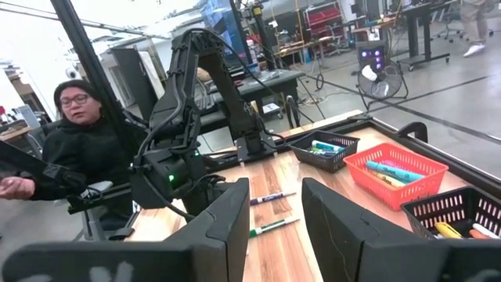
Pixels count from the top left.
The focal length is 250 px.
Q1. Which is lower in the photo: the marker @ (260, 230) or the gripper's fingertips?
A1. the marker @ (260, 230)

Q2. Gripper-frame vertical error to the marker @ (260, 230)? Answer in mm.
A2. 277 mm down

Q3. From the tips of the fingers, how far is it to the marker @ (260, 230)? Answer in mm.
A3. 411 mm

